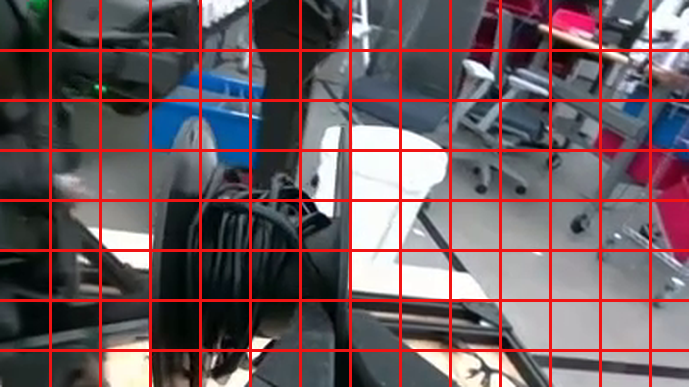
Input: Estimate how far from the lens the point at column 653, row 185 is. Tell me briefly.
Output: 3.32 meters or so.
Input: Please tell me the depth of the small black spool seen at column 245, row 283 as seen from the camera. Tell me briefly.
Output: Estimated at 0.12 meters.
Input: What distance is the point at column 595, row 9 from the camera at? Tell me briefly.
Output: It's about 4.47 meters away.
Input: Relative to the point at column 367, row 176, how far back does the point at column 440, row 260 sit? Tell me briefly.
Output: Just about 0.90 meters.
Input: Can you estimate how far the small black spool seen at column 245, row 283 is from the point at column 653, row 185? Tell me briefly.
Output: My estimate is 3.63 meters.
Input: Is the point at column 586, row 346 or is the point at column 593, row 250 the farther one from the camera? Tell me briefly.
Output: The point at column 593, row 250 sits farther back.
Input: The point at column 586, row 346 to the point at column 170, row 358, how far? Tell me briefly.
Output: Looks like 2.63 meters.
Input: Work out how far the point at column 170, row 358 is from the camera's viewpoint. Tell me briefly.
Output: It's about 0.11 meters away.
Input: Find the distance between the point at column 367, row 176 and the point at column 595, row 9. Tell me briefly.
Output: Somewhere around 3.42 meters.
